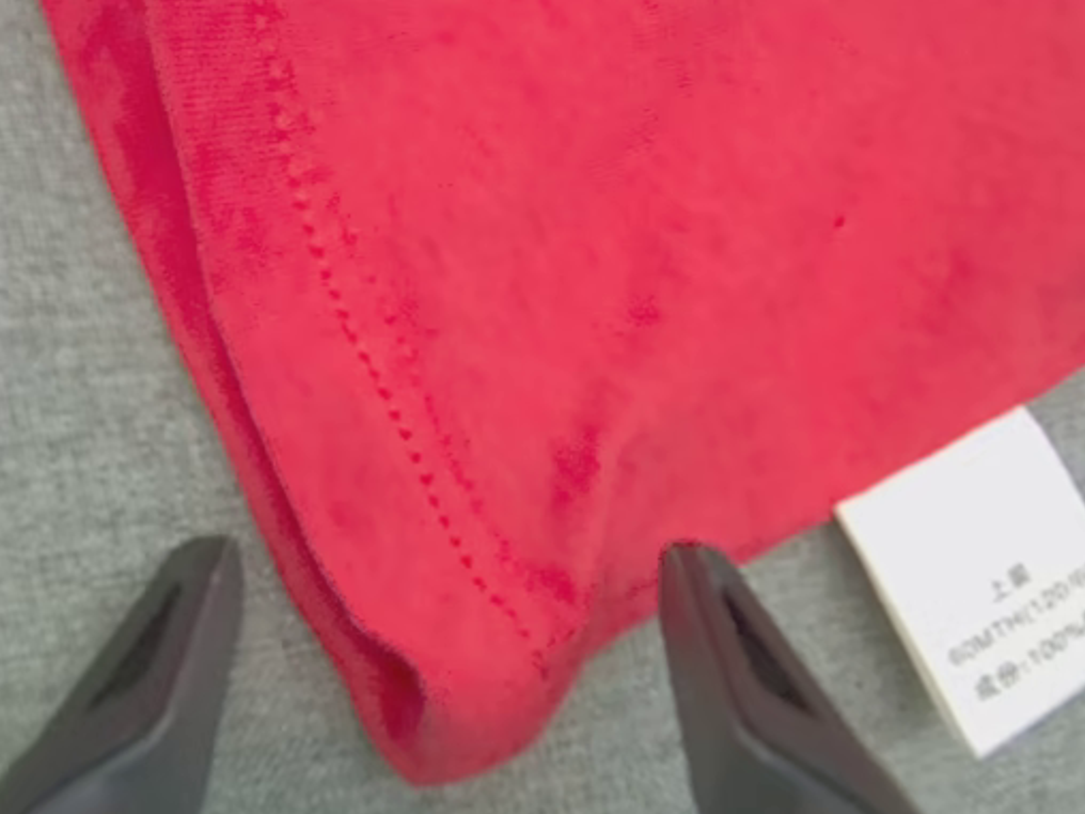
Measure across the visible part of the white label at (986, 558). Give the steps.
Actual span ≈ 3.1 cm
Opposite edges: (932, 458), (1064, 704)
Span in the image = sqrt((1064 - 932)^2 + (704 - 458)^2) = 279 px
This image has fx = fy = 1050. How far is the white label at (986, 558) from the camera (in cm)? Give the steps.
Depth = focal length * actual span / span in the image = 1050 * 3.1 / 279 = 11.7 cm
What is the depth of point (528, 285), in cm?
10.9
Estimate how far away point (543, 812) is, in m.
0.111
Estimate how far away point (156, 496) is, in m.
0.099
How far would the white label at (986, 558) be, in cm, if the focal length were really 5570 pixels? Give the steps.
Depth = focal length * actual span / span in the image = 5570 * 3.1 / 279 = 61.9 cm
